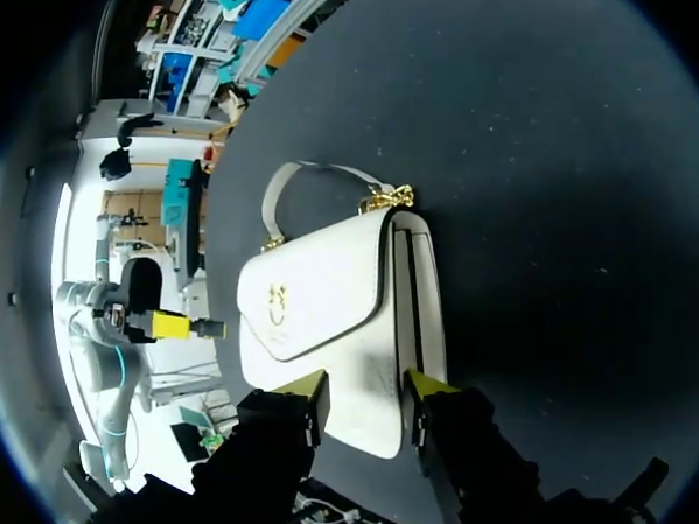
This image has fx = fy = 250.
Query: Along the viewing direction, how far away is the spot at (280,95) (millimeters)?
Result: 315
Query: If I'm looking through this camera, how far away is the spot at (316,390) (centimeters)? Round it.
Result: 9
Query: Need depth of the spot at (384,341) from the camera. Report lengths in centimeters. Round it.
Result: 11
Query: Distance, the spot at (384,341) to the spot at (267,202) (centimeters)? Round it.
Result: 24
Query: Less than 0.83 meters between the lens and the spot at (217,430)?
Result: no
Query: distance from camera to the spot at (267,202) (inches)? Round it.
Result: 11
